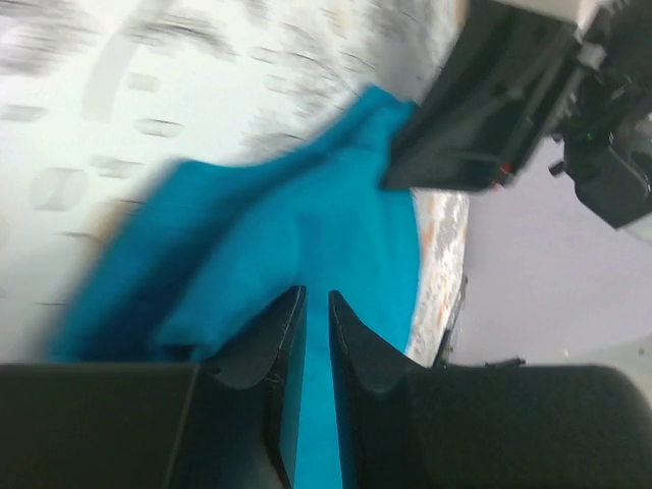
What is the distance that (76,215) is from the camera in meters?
0.086

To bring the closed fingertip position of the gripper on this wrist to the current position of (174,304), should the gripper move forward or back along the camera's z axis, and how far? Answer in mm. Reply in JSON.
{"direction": "back", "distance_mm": 38}

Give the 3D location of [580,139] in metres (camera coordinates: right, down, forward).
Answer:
(0.191, -0.080, 0.288)

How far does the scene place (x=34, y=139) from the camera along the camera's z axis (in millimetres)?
76

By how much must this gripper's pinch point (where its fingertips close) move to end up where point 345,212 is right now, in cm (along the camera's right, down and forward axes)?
(1.5, -3.5, 4.3)

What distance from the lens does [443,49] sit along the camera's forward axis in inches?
15.27

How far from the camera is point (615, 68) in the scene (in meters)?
0.254

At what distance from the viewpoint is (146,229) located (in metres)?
0.102

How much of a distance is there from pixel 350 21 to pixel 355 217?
0.096 m

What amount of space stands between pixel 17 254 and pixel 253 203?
73mm

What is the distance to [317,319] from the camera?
17.7 cm

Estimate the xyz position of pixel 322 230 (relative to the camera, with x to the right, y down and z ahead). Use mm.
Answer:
(2, -8, 176)

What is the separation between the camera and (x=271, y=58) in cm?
14.1

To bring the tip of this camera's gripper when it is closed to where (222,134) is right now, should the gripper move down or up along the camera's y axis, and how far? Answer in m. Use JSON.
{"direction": "up", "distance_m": 0.053}

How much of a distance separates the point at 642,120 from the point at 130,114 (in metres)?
0.328

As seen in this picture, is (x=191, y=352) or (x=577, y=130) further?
(x=577, y=130)

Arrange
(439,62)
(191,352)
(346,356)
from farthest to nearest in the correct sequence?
(439,62) → (191,352) → (346,356)

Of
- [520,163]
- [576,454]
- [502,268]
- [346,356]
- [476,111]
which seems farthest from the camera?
[502,268]

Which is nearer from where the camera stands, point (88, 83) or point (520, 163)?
point (88, 83)

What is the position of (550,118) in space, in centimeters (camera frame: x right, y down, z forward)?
(13.8, -7.7, 23.5)

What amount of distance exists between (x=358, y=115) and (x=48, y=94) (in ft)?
0.518

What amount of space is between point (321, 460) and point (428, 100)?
8.02 inches

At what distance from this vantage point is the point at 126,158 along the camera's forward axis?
95 millimetres

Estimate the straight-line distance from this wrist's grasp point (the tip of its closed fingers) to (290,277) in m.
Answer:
0.013

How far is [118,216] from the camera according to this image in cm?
9.5

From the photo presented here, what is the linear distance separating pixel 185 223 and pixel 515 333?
2.967ft

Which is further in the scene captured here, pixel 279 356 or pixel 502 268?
pixel 502 268
